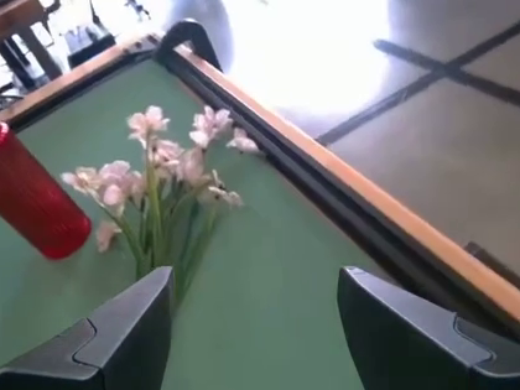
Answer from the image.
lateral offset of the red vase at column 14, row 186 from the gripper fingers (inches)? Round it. 7 inches left
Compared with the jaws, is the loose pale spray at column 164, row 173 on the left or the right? left
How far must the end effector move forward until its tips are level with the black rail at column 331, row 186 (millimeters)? about 186 millimeters
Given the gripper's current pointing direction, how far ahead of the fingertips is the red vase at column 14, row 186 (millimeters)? about 193 millimeters
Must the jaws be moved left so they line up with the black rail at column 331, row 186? no
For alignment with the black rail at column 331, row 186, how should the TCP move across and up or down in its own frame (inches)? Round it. 3 inches right; 1 inch down
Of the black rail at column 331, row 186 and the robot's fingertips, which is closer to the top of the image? the black rail at column 331, row 186
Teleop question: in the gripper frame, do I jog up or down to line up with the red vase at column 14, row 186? down
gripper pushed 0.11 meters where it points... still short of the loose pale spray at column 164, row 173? yes
